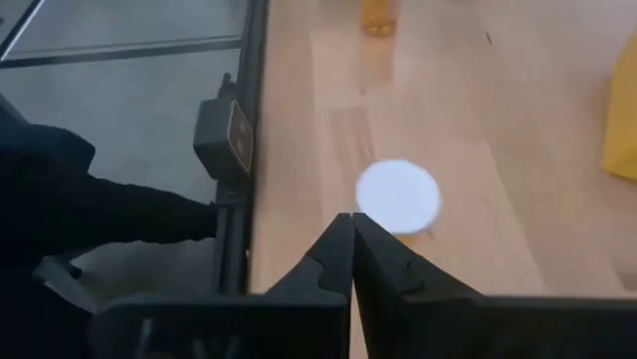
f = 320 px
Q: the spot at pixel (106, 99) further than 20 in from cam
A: Yes
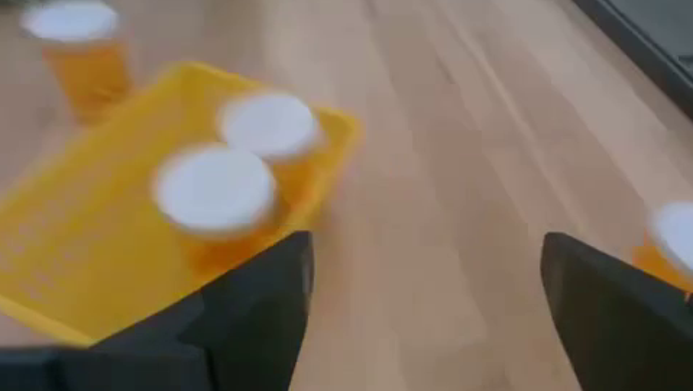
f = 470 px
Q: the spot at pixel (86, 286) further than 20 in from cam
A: No
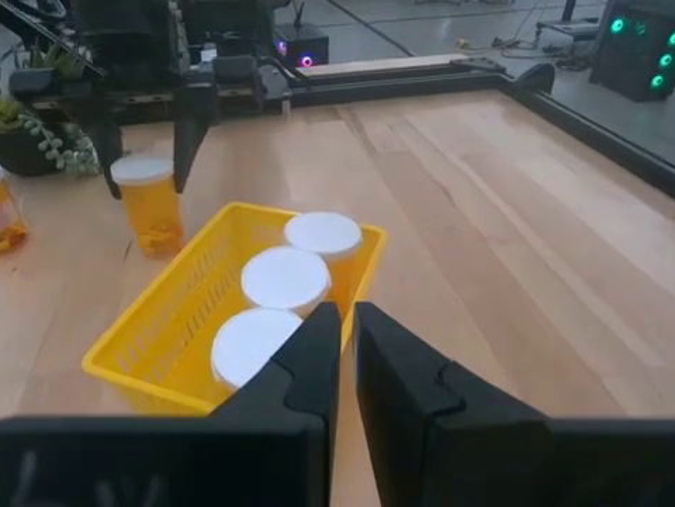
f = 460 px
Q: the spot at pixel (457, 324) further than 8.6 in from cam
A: Yes
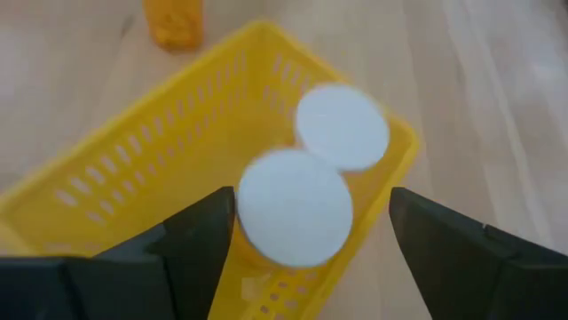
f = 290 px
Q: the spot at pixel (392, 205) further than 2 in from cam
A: Yes
